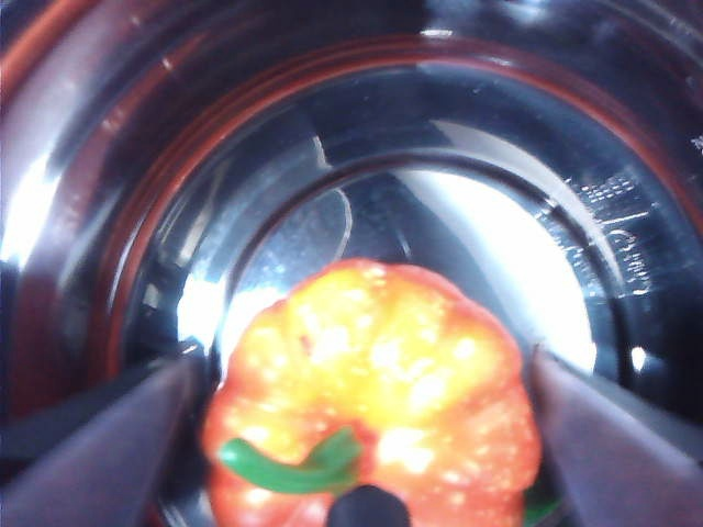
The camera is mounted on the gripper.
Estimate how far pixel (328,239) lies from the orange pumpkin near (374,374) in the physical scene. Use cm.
About 7.6 centimetres.
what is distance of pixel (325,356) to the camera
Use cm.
About 9.5 centimetres.
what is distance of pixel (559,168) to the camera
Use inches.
About 6.1 inches.
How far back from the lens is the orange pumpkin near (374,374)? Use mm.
About 95 millimetres.
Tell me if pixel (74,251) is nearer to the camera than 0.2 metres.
Yes.
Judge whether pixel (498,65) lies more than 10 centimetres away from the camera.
Yes.
